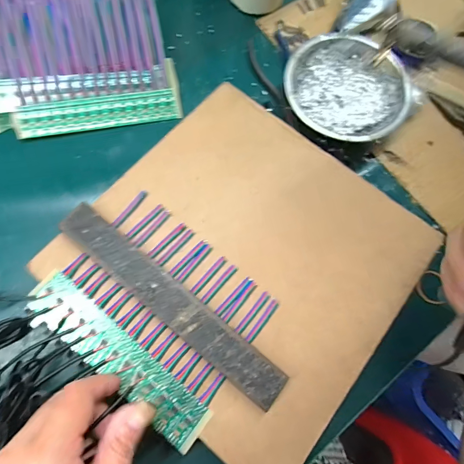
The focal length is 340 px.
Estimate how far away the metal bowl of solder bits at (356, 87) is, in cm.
36.1
